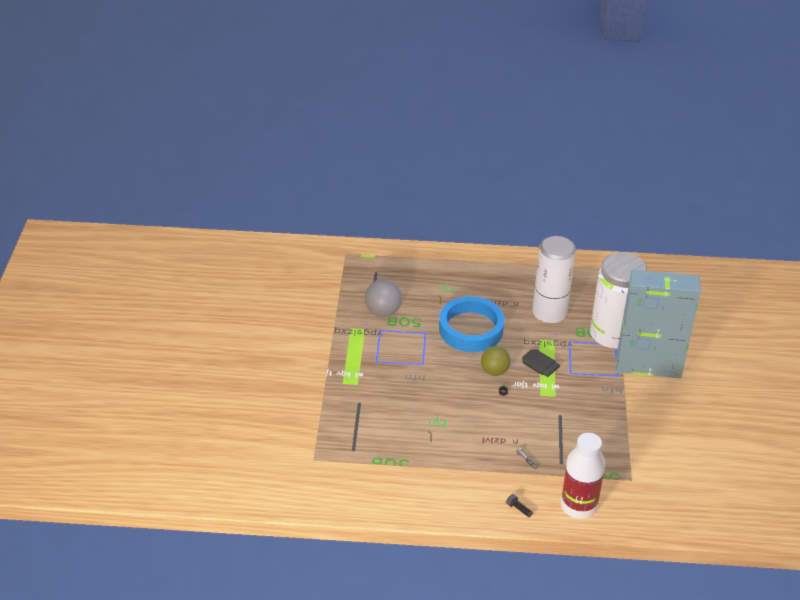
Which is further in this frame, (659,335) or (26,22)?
(26,22)

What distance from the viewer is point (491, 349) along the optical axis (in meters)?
1.879

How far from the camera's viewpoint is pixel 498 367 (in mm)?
1870

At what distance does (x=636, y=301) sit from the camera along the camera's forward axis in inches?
71.31

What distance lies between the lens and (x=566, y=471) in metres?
1.676

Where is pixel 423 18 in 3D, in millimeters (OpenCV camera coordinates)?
(78, -934, 4356)

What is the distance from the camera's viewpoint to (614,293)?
6.128ft

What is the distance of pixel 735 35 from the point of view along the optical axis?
4.306 meters

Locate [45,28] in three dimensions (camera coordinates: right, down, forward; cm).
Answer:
(-115.3, -88.3, 427.2)

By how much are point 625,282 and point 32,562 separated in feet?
4.861

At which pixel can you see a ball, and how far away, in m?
(495, 361), 1.869 m

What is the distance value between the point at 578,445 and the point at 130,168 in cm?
236.1

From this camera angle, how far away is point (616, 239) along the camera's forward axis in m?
3.511

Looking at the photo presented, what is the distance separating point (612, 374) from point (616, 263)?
0.162 meters

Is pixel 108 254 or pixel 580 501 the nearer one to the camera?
pixel 580 501

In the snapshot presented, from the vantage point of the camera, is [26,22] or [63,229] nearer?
[63,229]

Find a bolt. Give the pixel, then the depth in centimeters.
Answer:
(518, 505), 170.8 centimeters

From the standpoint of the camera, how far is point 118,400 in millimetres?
1851

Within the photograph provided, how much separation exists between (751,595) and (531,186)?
4.623ft
